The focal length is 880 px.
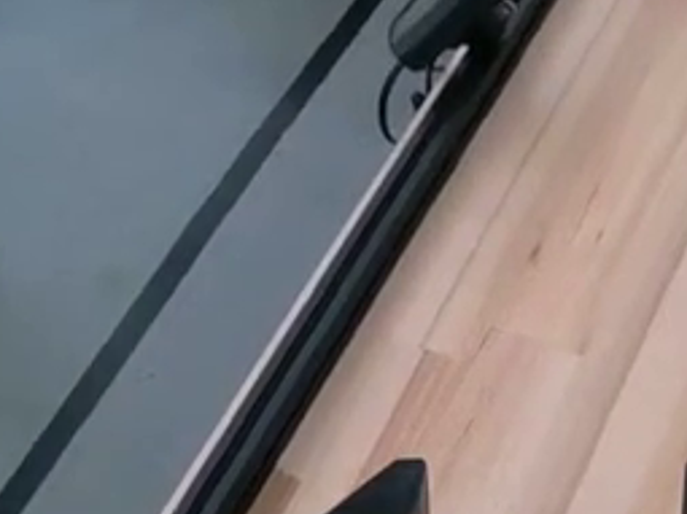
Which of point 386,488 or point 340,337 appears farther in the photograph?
point 340,337

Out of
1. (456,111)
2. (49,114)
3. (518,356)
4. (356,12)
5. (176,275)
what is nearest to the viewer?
(518,356)

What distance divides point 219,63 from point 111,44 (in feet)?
1.23

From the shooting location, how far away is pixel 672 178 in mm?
398

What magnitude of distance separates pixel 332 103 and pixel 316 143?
0.365 ft

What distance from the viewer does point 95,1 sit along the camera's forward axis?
2.51 meters

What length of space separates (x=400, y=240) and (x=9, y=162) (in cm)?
197.8

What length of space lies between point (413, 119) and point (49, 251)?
166.3 cm

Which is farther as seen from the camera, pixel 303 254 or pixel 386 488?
pixel 303 254

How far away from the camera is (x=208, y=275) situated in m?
1.76

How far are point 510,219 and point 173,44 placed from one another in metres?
1.96

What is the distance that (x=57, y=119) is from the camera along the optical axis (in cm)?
225.9

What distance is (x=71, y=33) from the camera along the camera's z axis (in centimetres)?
245.8

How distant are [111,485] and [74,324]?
0.40 metres

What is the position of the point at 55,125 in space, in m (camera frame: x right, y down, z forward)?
(-0.670, -0.306, 2.252)

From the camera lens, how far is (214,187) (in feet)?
6.25

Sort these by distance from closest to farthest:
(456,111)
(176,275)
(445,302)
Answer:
(445,302) → (456,111) → (176,275)

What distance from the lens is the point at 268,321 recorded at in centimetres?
162.6

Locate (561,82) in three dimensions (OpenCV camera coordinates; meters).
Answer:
(0.117, -0.093, 0.463)

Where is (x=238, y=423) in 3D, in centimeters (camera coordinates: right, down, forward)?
(-4.6, 7.5, 39.9)

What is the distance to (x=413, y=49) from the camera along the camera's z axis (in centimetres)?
45.4

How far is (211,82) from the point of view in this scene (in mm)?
2113

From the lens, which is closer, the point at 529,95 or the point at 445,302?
the point at 445,302
